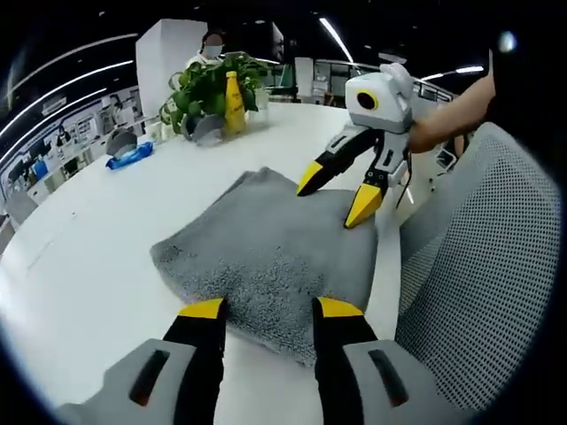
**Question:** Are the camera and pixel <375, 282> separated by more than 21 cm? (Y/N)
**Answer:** N

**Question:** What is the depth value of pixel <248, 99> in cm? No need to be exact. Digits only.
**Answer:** 52

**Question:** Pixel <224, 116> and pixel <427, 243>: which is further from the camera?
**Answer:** pixel <224, 116>

